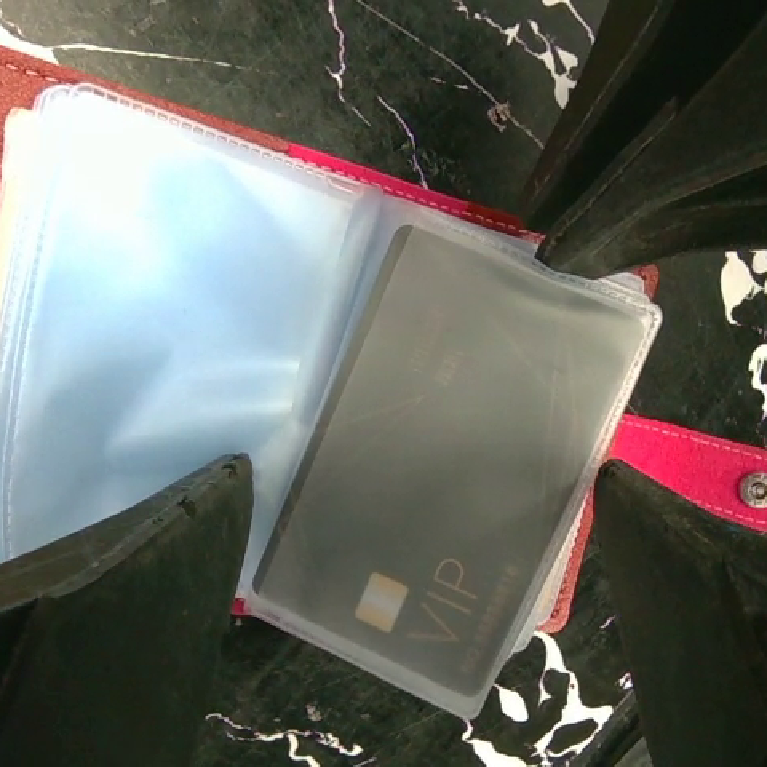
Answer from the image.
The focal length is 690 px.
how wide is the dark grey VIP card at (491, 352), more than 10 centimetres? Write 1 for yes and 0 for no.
0

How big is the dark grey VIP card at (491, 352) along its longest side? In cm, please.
8.7 centimetres

